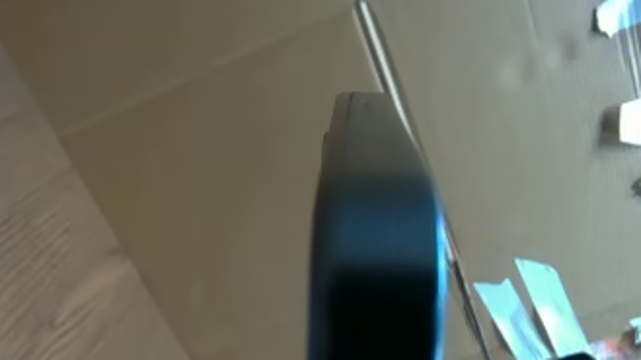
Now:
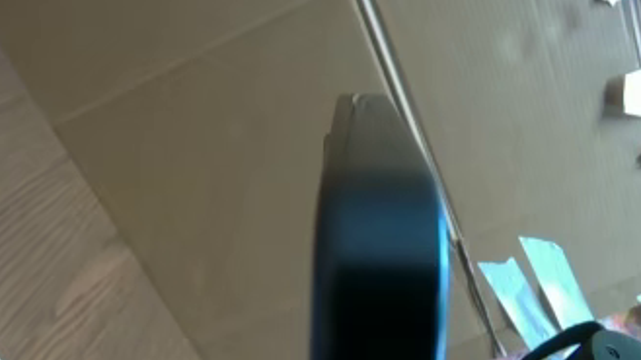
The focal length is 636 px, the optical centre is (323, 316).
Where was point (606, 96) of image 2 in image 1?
[603, 124]
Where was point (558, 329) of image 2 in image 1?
[551, 353]
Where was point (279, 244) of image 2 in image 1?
[278, 259]
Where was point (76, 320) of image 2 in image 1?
[76, 328]
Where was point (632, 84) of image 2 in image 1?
[627, 113]
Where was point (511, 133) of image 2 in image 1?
[509, 157]
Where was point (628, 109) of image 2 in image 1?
[623, 138]
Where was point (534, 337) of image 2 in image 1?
[528, 358]
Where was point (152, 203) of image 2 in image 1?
[154, 215]
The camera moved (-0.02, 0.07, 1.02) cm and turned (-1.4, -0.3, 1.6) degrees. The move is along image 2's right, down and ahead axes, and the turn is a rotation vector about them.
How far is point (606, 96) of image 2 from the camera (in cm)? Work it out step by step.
Same point in image 1: (603, 124)
Lens distortion: small
With the camera's turn undone = (603, 124) rotated by (1.4, 0.3, -1.6) degrees = (603, 99)
Parallax in x = 603 - 606 = -3 px, too small to triangulate
Depth by eye ~ 83.1 cm
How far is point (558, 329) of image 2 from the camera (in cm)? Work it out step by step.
Same point in image 1: (551, 353)
Lens distortion: small
With the camera's turn undone = (551, 353) rotated by (1.4, 0.3, -1.6) degrees = (555, 331)
Parallax in x = 555 - 558 = -3 px, too small to triangulate
Depth by eye ~ 100.5 cm
